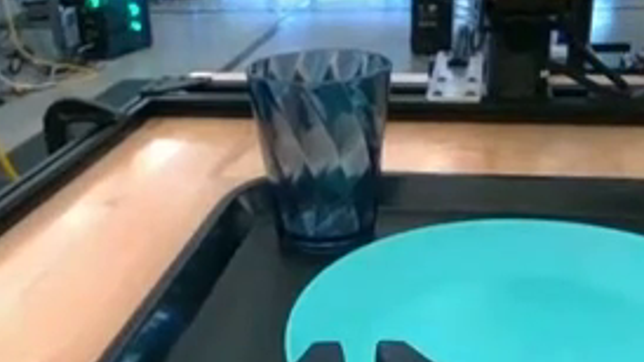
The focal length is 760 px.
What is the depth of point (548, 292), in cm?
43.0
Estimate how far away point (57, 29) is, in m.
4.840
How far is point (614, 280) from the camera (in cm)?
42.7
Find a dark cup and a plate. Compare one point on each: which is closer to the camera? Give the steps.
Dark cup: at (320, 90), depth ≈ 45.4 cm
Plate: at (624, 344), depth ≈ 38.6 cm
Comparison: 38.6 < 45.4
Closer: plate
